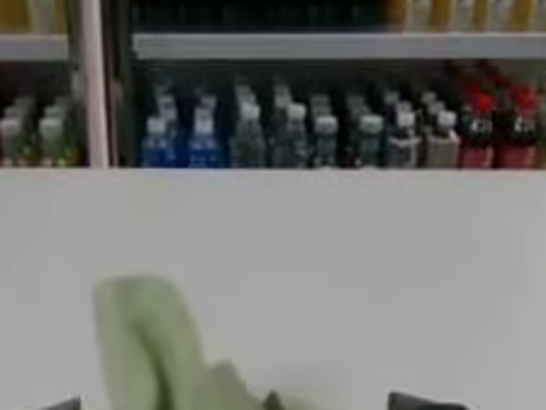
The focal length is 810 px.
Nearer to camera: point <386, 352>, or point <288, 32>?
Point <386, 352>.
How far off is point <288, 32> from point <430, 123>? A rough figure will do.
Around 0.3 meters.
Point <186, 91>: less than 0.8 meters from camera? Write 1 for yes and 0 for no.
0
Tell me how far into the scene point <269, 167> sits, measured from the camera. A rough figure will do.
Around 1.5 meters.
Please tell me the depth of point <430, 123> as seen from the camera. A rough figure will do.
Around 1.5 meters.
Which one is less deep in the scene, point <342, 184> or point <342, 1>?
Point <342, 184>.
